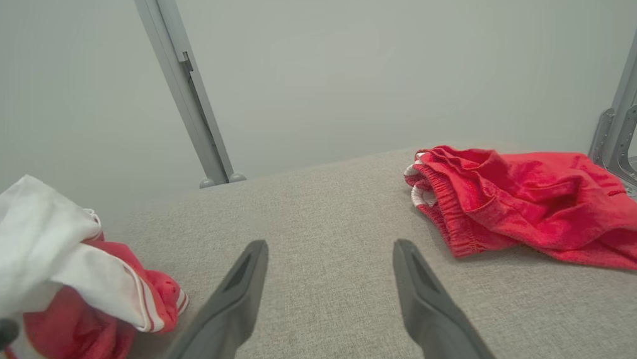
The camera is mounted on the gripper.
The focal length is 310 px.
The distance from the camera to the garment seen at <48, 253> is 138 millimetres.
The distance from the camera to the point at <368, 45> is 665 millimetres.
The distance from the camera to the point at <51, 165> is 692 millimetres.
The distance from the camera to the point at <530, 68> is 720 millimetres.
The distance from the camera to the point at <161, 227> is 330 millimetres.
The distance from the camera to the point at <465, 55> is 693 millimetres.
